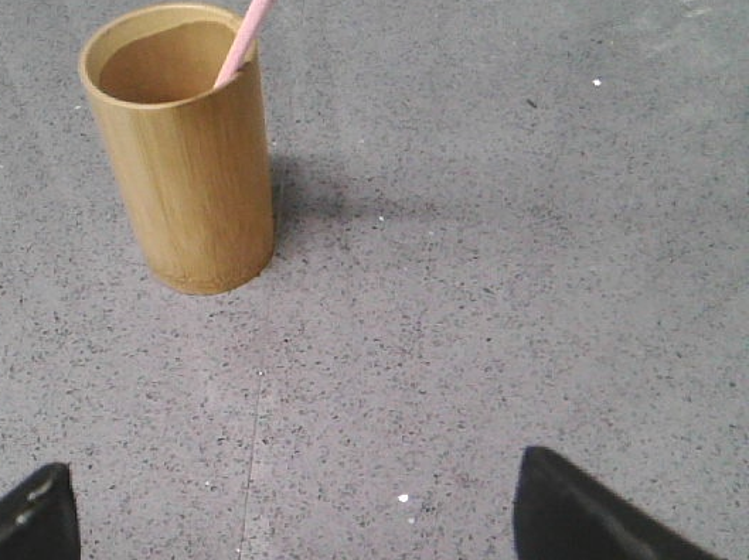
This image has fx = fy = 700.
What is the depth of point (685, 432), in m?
0.333
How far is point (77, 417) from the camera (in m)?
0.353
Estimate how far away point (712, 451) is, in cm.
32.7
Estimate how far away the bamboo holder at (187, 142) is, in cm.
33.9
